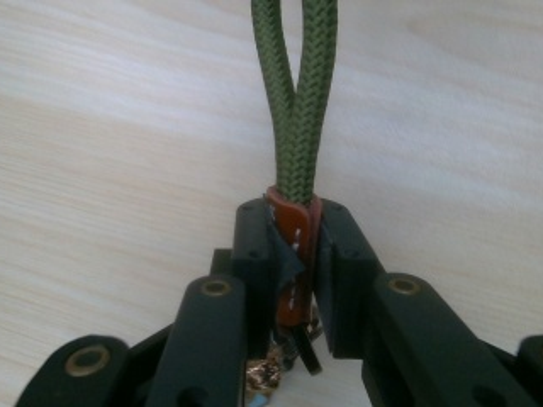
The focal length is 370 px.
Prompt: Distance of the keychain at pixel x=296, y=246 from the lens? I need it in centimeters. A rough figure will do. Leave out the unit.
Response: 9

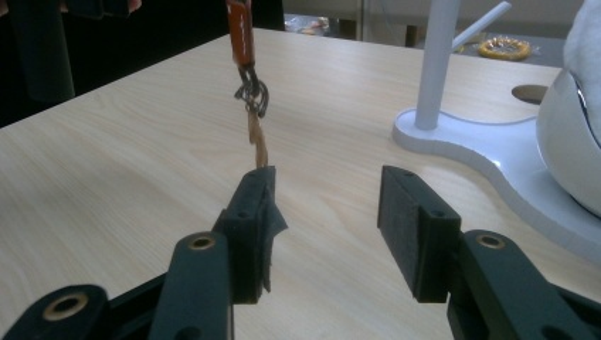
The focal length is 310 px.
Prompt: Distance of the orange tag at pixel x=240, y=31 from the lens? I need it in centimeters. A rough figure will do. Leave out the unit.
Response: 16

